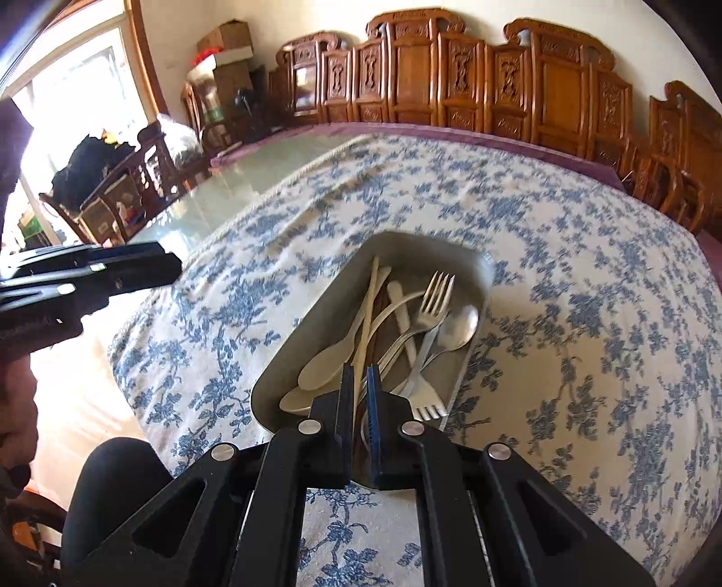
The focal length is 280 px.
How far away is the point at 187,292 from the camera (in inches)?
13.25

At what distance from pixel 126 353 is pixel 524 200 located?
652mm

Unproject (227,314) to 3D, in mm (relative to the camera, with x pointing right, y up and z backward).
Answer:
(-154, -11, -300)

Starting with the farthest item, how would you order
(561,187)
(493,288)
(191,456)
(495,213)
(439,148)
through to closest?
(439,148), (561,187), (495,213), (493,288), (191,456)

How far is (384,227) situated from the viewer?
0.364 metres

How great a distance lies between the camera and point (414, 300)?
0.853ft

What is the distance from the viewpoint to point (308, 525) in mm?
151

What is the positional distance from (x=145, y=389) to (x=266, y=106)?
6.476ft

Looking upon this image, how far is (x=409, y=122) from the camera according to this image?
3.792ft

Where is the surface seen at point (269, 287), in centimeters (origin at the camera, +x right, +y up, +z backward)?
(-10.7, 2.0, -31.8)

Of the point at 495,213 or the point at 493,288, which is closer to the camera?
the point at 493,288

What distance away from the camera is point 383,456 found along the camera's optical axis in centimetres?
7.1

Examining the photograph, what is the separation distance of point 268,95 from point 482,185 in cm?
185.0

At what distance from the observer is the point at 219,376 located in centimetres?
24.6

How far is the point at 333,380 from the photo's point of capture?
21.7 centimetres

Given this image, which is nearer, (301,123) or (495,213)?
(495,213)

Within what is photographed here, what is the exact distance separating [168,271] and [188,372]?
7.17 inches

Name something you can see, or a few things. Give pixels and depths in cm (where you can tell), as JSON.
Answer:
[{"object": "metal tray", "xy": [289, 357], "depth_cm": 20.1}, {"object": "dark knee", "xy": [113, 479]}, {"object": "pale chopstick", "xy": [367, 316], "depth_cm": 25.2}, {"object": "metal spoon", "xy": [456, 328], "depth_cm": 23.1}]
